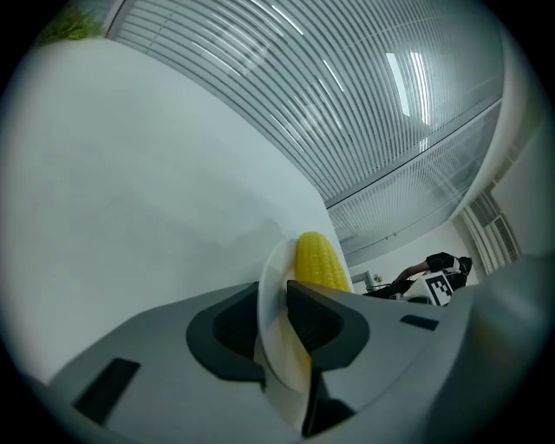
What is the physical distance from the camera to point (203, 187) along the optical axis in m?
0.127

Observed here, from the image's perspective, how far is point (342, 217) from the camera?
81.1 cm

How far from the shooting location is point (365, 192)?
634 millimetres

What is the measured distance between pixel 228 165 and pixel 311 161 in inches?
15.86

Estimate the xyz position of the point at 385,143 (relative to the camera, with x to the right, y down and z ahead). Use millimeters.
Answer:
(454, -327, 415)

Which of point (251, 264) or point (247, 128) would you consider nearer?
point (251, 264)

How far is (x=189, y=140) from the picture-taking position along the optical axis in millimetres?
138

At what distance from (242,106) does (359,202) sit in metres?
0.746

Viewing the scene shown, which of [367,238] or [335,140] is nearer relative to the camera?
[335,140]

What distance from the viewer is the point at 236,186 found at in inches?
6.76

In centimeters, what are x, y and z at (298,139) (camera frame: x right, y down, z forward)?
(7.1, -28.2, 40.8)

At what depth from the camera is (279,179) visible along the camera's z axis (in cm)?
30.3

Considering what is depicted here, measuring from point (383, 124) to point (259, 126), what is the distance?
465mm

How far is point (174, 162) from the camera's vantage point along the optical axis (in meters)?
0.109

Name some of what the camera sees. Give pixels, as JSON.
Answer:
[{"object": "round white plate", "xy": [273, 299]}]

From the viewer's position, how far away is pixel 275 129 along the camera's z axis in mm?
375

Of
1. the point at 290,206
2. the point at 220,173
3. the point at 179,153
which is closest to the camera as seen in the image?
the point at 179,153

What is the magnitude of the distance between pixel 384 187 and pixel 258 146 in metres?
0.717
